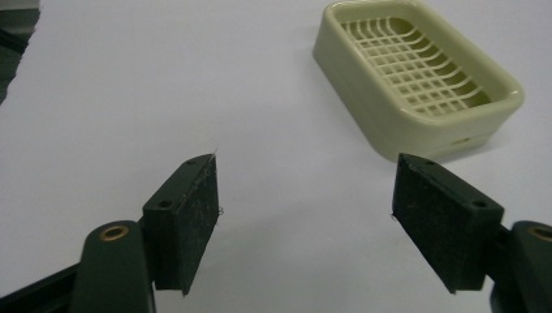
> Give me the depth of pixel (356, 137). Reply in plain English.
172 millimetres.
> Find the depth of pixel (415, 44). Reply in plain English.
Approximately 206 millimetres.
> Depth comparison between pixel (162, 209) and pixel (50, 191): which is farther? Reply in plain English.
Pixel (50, 191) is the more distant one.
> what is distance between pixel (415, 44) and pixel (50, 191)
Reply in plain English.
About 246 millimetres.
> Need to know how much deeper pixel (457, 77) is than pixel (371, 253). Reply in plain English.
Roughly 51 millimetres farther from the camera.
